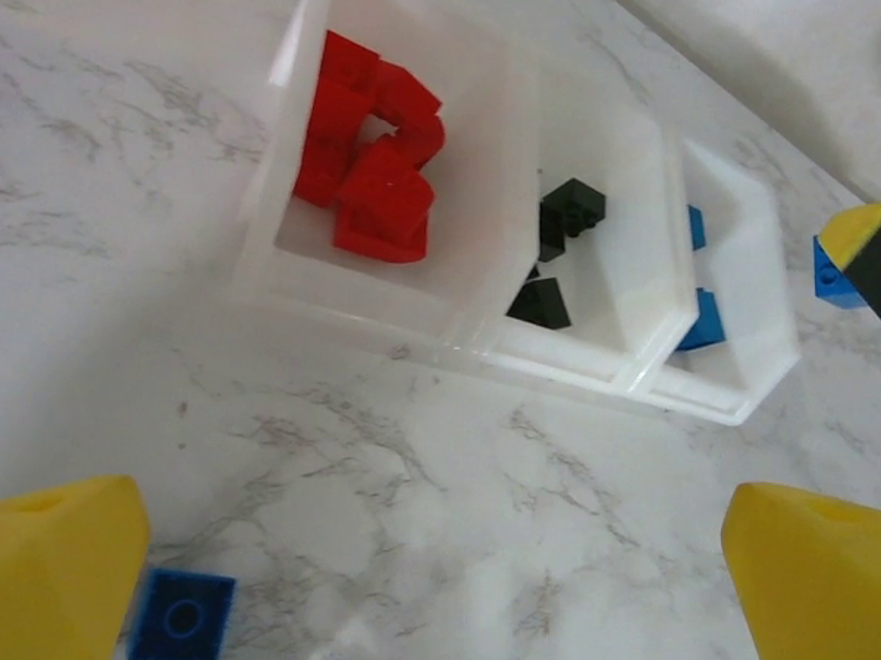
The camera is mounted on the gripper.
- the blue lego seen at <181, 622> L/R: left
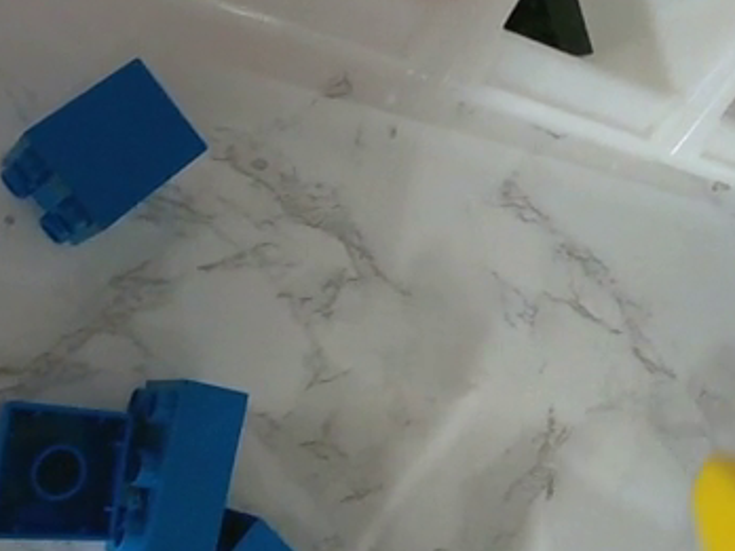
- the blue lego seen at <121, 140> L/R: left
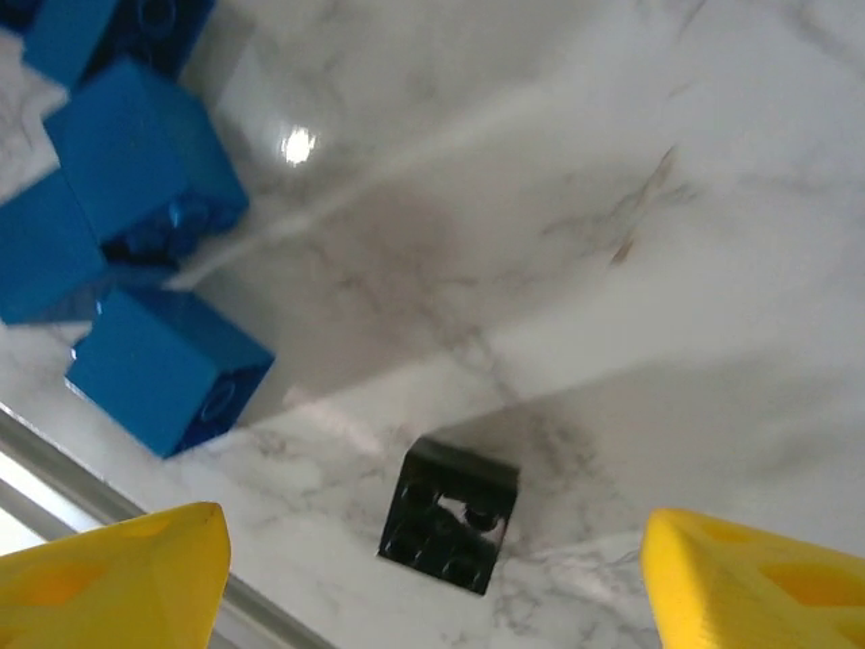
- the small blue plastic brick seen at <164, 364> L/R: left
